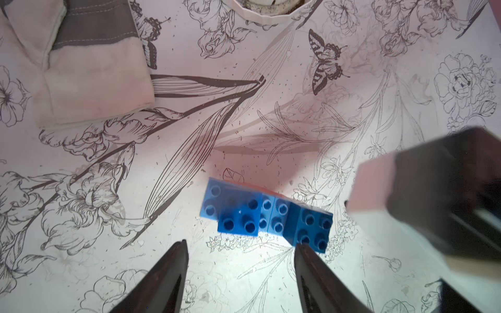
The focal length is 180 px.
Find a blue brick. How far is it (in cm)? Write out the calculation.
Location: (308, 224)
Edge pixels: (286, 222), (328, 233)
Size in pixels = √((328 − 286)² + (233 − 222)²) = 43 px
True size ≈ 3.6 cm
Distance = focal length × true size / size in pixels = 180 × 3.6 / 43 = 15.1 cm
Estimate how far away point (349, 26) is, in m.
0.274
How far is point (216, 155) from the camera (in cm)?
23.3
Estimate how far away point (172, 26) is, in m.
0.229
